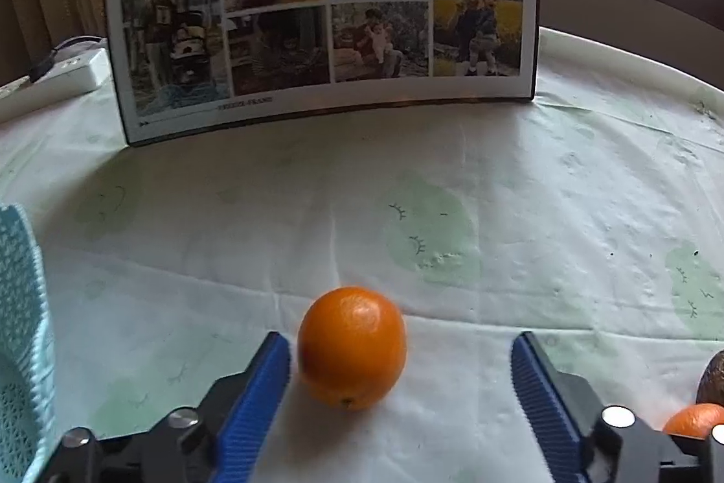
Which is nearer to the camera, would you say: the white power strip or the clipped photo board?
The clipped photo board
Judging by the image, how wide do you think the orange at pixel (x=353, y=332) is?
Roughly 1.3in
